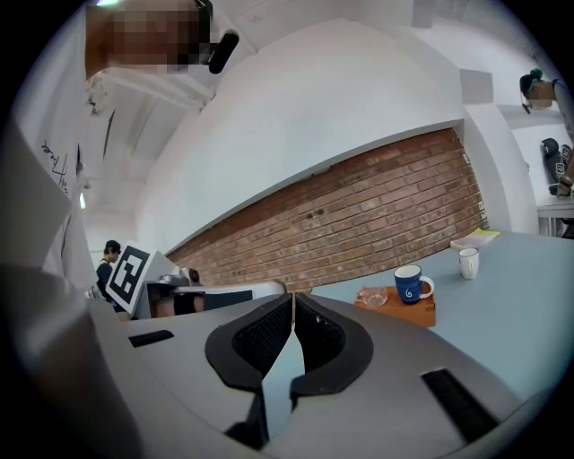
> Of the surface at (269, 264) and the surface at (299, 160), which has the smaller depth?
Closer: the surface at (299, 160)
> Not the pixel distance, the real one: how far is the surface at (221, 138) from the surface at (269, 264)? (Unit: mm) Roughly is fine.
My estimate is 1081 millimeters.
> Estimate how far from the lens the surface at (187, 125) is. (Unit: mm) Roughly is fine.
It's about 1149 millimeters away.
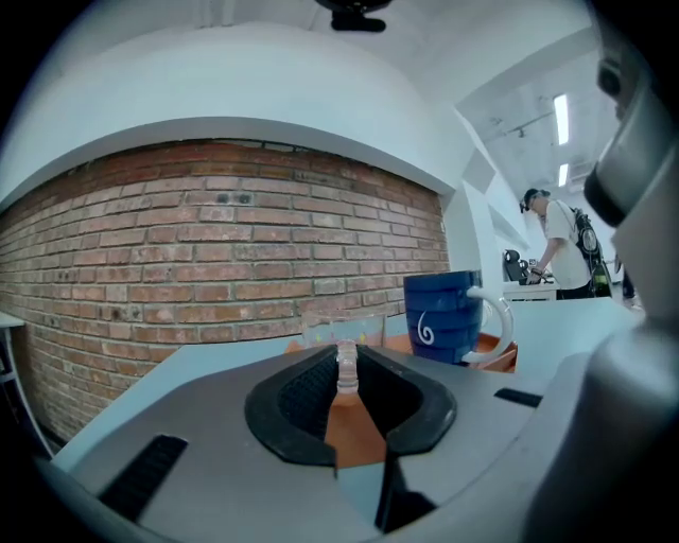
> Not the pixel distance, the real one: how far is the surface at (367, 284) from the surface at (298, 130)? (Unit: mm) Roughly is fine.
My estimate is 600 millimeters.
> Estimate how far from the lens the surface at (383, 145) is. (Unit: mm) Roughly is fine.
It's about 553 millimeters away.
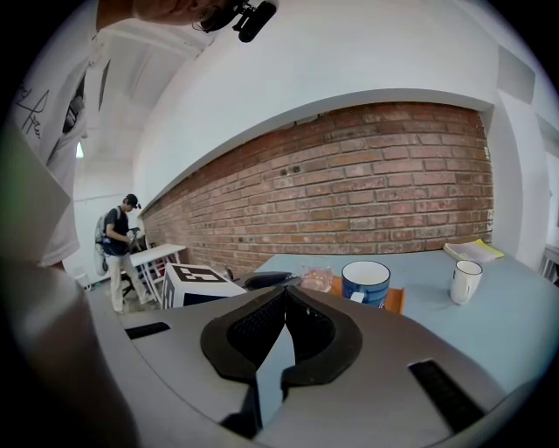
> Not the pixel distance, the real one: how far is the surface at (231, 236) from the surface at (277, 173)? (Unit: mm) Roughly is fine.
My estimate is 558 millimeters.
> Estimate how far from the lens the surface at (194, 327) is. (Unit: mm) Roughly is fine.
It's about 45 millimeters away.
